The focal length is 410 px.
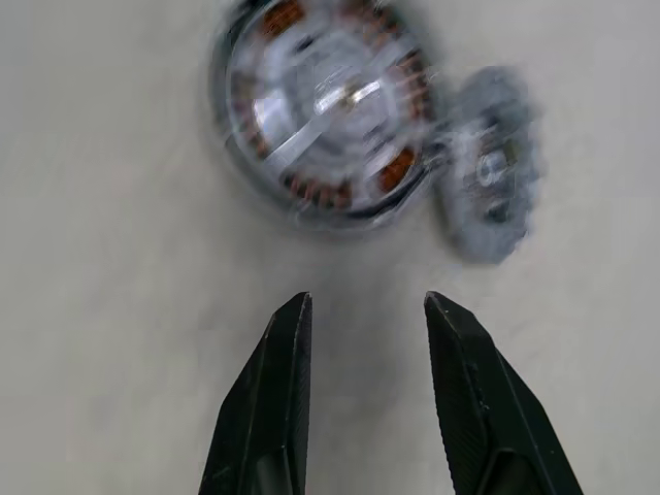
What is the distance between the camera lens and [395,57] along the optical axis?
0.146 metres

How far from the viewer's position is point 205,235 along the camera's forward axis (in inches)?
4.86

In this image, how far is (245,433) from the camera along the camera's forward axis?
0.062 meters

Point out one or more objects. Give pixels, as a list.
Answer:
- shiny spoked rotor [330,97]

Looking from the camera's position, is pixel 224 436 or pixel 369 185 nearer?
pixel 224 436

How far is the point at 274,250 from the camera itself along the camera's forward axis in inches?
5.18

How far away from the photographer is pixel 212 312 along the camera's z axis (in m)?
0.124

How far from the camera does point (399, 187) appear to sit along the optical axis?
0.145 meters

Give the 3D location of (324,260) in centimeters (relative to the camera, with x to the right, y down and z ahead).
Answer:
(0.0, 0.4, 13.7)

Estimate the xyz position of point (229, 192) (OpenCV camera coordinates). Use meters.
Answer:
(-0.029, -0.017, 0.127)

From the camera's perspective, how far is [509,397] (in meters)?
0.068

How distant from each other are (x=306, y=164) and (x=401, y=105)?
0.045 m

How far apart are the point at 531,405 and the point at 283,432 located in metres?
0.041

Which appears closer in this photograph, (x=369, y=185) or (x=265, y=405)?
(x=265, y=405)

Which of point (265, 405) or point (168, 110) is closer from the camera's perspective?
point (265, 405)

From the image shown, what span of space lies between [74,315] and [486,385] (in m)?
0.102

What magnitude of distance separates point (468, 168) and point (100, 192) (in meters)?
0.131

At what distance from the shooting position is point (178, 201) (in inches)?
4.74
